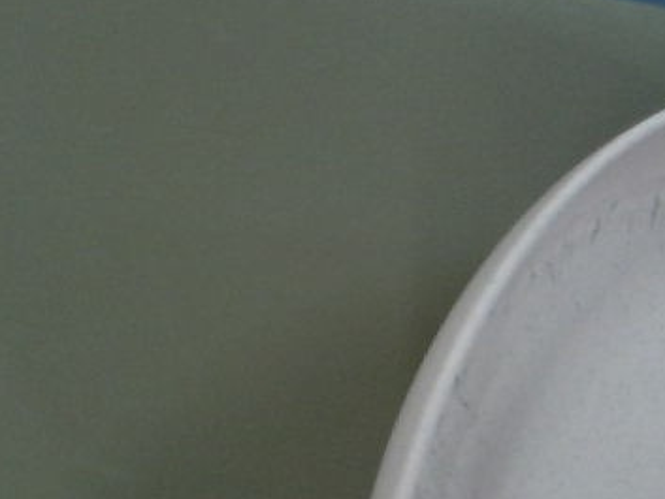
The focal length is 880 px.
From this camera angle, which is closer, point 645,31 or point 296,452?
point 296,452

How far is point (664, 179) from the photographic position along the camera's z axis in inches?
7.89

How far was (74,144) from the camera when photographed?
215 mm

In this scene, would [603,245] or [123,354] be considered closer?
[603,245]

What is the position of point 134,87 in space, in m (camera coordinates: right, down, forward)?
(-0.050, -0.041, 0.219)

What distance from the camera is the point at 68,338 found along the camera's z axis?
21.4 centimetres

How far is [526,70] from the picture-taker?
24.6 cm

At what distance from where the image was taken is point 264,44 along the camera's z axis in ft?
0.747

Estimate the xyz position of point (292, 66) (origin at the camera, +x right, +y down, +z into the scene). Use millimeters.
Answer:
(-10, -48, 230)

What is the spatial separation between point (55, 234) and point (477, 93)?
119 mm

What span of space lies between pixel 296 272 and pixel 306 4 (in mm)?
71

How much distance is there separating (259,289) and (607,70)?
11.8 cm

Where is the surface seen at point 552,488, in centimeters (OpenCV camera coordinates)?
(4.8, 5.2, 19.3)

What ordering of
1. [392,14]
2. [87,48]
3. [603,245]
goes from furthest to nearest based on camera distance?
[392,14]
[87,48]
[603,245]

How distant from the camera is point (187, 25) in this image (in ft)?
0.731

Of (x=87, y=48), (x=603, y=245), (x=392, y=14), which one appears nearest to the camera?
(x=603, y=245)

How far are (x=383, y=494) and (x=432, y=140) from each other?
0.116 meters

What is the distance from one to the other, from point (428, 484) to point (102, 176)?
0.357ft

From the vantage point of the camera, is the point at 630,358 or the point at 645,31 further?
the point at 645,31

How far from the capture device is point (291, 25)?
229 millimetres

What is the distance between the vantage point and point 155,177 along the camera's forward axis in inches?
8.68

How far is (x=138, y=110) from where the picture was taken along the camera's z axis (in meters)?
0.219

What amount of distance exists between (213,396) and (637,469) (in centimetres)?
10.2
